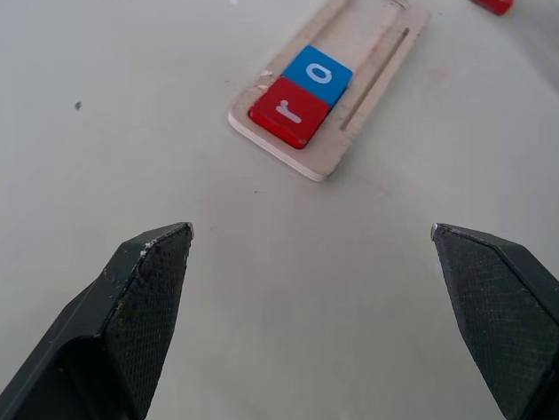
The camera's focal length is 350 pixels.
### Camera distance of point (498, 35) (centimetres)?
25 cm

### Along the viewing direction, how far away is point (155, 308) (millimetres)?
74 mm

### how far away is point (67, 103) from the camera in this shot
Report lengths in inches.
6 in

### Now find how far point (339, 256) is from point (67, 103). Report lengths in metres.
0.13 m

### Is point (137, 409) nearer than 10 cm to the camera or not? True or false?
true

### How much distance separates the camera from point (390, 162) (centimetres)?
18 cm

